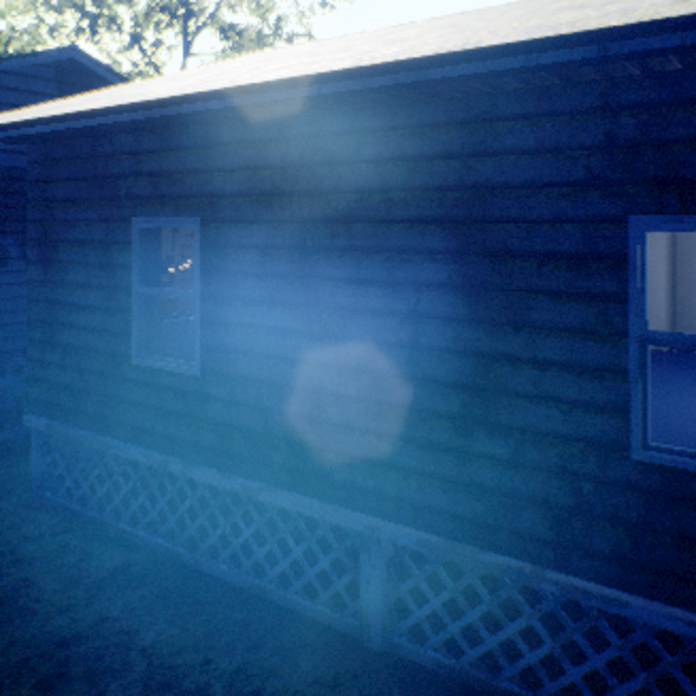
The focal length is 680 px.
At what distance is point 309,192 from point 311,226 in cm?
30

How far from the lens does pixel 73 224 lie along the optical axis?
7.79 metres

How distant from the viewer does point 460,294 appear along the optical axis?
17.3 feet

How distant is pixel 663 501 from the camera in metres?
4.79

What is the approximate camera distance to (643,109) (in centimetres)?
436

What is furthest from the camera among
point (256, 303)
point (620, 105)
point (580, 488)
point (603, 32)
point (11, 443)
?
point (11, 443)

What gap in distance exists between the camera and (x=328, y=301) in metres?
5.96

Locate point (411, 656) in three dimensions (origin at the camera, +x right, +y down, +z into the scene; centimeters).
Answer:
(48, 239, 615)

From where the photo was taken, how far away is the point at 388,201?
18.0 feet

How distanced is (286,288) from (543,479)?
2614 mm

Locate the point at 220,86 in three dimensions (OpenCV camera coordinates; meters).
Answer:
(-0.96, -1.98, 4.79)

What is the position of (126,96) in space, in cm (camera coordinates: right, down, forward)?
(-215, -244, 613)

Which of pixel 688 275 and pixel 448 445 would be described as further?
pixel 688 275

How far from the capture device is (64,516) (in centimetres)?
851

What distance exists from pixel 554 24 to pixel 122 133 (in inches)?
190

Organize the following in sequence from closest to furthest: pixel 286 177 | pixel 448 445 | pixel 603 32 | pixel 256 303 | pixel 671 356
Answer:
pixel 603 32
pixel 448 445
pixel 286 177
pixel 256 303
pixel 671 356

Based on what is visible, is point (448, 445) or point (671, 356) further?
point (671, 356)

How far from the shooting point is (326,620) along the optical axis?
21.6 feet

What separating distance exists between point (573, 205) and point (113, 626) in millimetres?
5227

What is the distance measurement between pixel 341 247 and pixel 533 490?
2.35m

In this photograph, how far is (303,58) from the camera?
636 cm

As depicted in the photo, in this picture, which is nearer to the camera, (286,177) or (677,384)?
(286,177)

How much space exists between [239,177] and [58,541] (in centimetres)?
458
